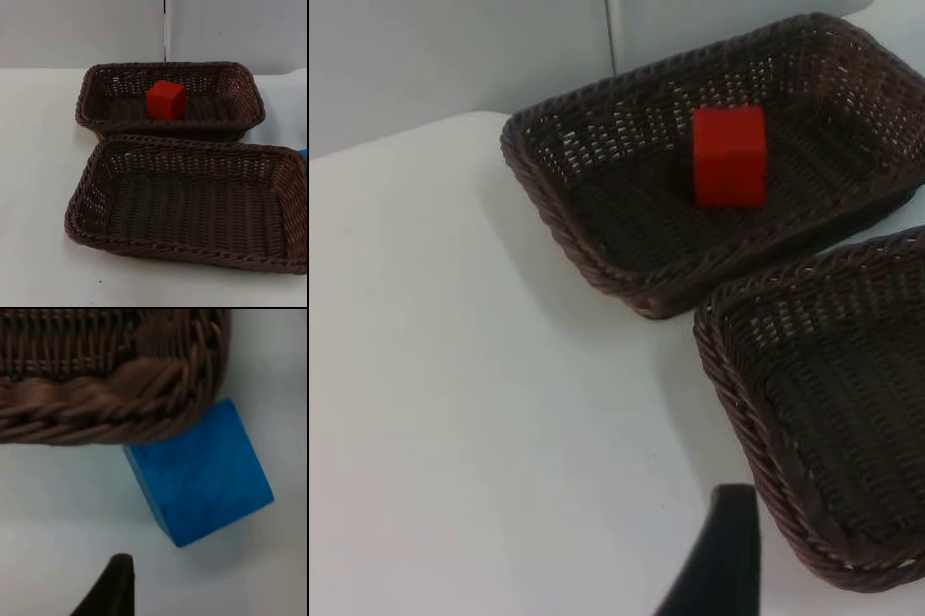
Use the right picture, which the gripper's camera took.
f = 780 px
> How wide should I open the fingers to get around the red cube at pixel (729,156)? Round it.
5 centimeters
